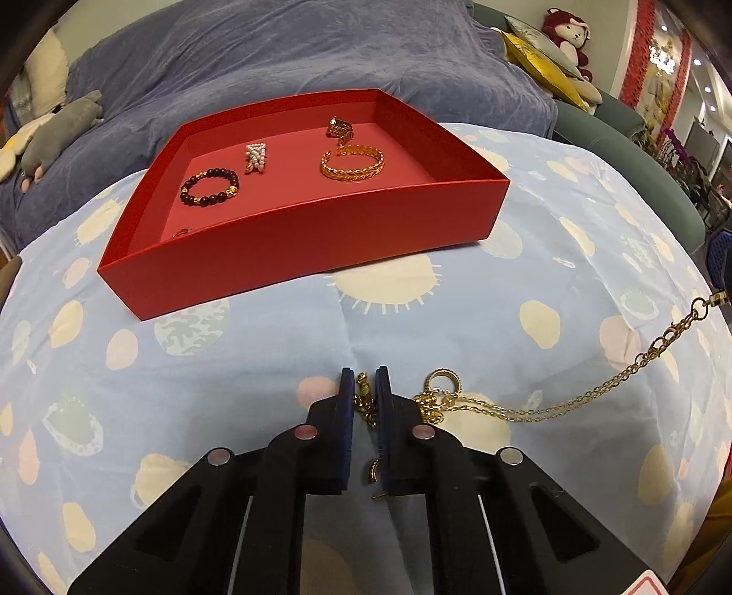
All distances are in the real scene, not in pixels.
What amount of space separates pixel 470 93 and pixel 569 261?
2.638 feet

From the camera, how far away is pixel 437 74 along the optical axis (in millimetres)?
636

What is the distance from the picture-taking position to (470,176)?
6.90 inches

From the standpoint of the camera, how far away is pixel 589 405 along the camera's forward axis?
0.388ft

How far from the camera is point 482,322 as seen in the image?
148mm

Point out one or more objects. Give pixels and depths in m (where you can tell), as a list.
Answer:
- desk (525,284): 0.167 m
- gold bangle (352,161)
- beaded bracelet (210,186)
- red tray (319,237): 0.136 m
- gold necklace (540,411)

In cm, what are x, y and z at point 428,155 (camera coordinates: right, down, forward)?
(5.3, -13.4, 22.0)

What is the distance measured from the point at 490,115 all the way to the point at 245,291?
37.76 inches

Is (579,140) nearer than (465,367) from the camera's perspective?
No

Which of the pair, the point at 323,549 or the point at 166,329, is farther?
the point at 166,329

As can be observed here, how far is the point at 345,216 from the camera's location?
0.13 meters

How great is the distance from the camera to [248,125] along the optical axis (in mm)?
254

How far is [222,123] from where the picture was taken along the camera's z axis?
0.24 metres

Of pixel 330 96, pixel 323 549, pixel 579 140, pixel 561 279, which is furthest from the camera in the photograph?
pixel 579 140

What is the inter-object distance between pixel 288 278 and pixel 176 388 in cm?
8.6

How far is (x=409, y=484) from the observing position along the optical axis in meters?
0.07

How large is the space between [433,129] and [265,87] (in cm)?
61.1

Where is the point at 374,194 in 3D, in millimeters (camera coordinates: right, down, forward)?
(3, -53, 125)
